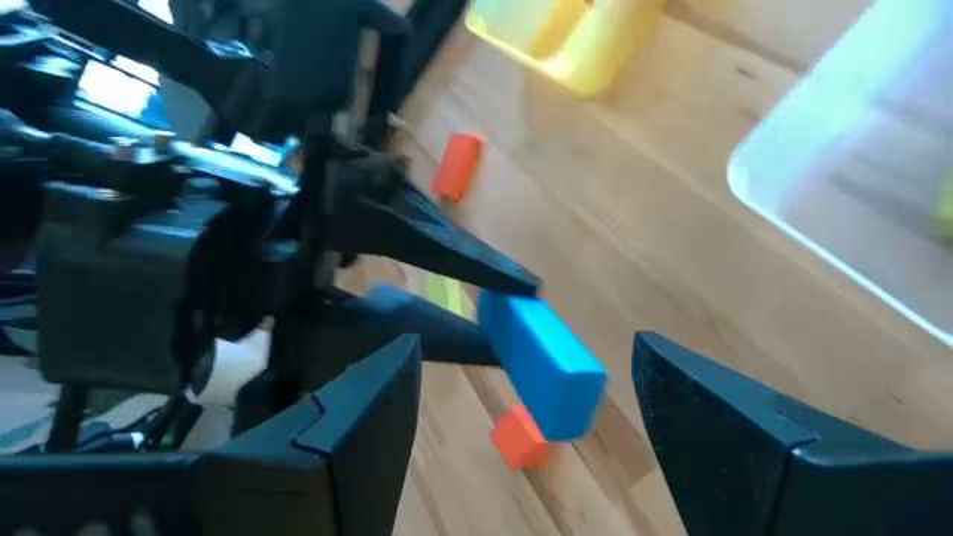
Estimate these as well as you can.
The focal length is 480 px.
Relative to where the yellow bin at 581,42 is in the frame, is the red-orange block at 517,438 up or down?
down

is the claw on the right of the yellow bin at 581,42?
No

